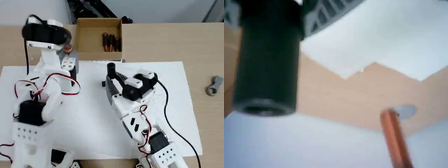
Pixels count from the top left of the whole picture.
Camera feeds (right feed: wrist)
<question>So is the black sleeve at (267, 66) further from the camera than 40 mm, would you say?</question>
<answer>yes</answer>
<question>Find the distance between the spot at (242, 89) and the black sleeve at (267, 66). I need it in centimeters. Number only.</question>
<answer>1.7</answer>
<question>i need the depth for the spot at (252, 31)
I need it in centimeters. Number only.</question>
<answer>8.6</answer>
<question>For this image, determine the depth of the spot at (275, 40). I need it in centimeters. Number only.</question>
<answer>8.7</answer>
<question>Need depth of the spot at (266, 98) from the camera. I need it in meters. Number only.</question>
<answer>0.079</answer>
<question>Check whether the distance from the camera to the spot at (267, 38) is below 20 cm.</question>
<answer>yes</answer>
